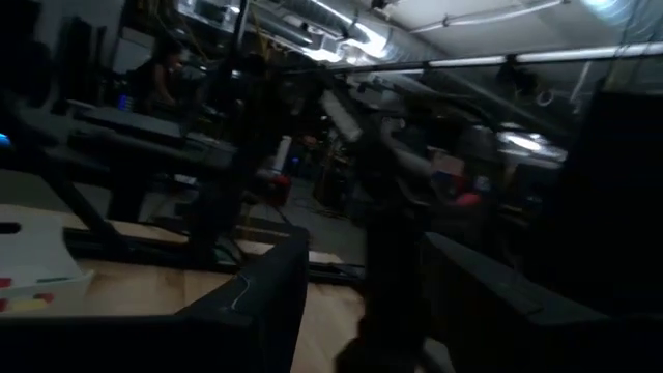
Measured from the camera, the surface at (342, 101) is 0.410 meters away.
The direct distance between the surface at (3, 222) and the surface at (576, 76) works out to 5.411 meters.
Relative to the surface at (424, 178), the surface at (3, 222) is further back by 0.124 meters.
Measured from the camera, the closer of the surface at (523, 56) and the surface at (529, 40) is the surface at (523, 56).
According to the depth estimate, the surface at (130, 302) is 0.499 meters from the camera.
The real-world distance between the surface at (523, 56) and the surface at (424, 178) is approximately 3.296 meters.
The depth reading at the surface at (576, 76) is 4.266 meters.
